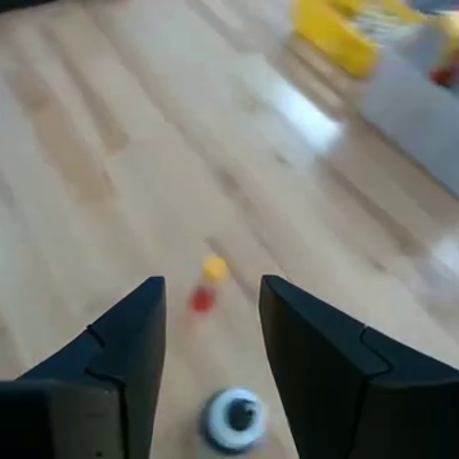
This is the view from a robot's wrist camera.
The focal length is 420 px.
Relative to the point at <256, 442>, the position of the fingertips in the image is higher.
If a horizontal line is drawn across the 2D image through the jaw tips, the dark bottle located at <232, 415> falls below it.
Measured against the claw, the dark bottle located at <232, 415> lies right.
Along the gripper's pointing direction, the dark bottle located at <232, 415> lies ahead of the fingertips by 103mm.
